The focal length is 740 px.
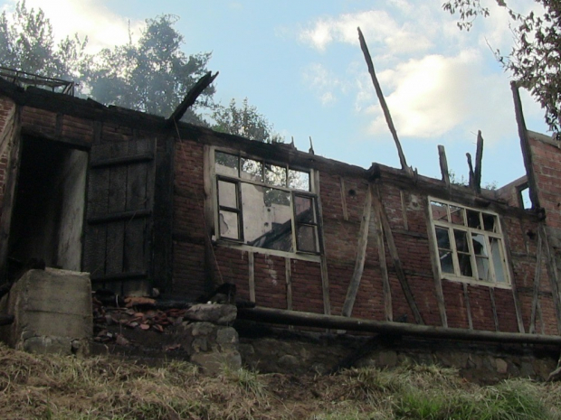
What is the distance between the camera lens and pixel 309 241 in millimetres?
10494

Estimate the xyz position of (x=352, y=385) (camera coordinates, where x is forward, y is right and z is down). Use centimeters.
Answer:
(778, 76, 186)

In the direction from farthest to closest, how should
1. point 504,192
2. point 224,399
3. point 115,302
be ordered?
point 504,192 > point 115,302 > point 224,399

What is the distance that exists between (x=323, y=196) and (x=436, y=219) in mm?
2184

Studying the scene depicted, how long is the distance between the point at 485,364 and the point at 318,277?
309 centimetres

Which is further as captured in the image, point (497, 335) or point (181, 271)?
point (497, 335)

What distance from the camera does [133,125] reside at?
976 centimetres

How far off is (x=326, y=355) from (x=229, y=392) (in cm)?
344

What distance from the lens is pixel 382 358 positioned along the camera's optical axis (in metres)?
10.2

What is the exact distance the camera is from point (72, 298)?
288 inches

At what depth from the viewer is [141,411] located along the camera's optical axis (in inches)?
225

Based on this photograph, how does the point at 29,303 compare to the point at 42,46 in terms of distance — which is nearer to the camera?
the point at 29,303

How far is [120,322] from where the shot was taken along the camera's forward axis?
7.70 meters

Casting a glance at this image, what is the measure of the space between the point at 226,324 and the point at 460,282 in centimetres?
485

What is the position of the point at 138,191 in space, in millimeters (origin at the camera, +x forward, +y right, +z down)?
(9022, -1723, -220)

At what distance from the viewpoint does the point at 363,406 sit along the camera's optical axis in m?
7.11

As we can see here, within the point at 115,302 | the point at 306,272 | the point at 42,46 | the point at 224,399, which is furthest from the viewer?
the point at 42,46

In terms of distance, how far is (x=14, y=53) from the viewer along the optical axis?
90.1ft

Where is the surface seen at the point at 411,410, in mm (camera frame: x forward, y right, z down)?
(6818, 1213, 1862)

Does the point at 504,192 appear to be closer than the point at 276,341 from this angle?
No

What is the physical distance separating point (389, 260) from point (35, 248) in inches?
206

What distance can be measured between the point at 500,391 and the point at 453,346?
4098mm

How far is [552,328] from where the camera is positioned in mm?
12021
